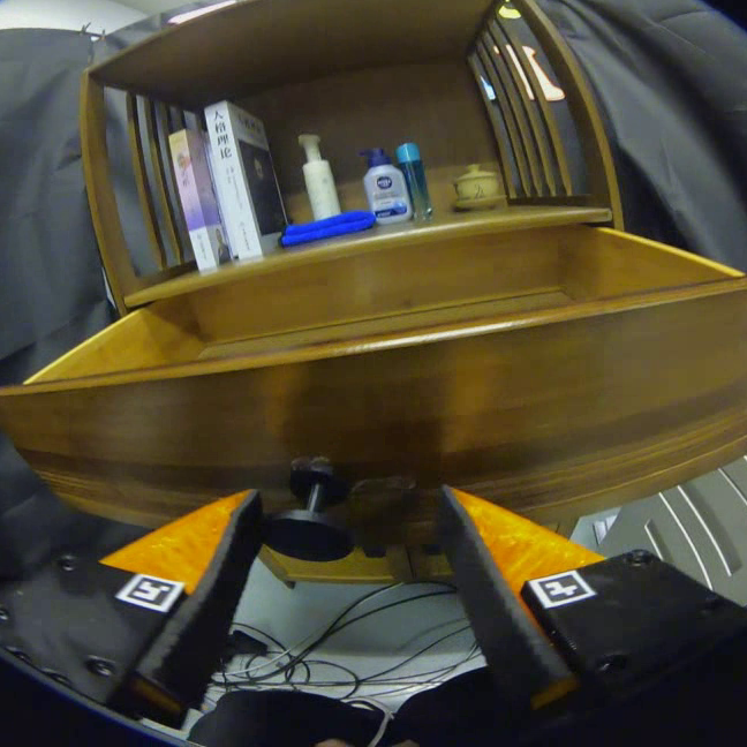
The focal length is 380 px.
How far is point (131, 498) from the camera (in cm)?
20.0
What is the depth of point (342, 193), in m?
0.623
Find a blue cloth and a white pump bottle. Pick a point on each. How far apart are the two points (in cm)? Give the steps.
Blue cloth: pixel (329, 227), depth: about 49.6 cm
White pump bottle: pixel (318, 178), depth: about 52.3 cm
Offset in the image plane: about 11.0 cm
Depth offset = 52.3 - 49.6 = 2.7 cm
Total distance = sqrt(offset in the image plane^2 + depth offset^2) = sqrt(11.0^2 + 2.7^2) = 11.3 cm
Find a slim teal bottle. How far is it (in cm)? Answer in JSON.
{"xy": [414, 180], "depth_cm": 51.7}
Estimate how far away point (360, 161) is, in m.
0.598
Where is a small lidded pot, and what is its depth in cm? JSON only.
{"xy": [476, 188], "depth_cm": 49.5}
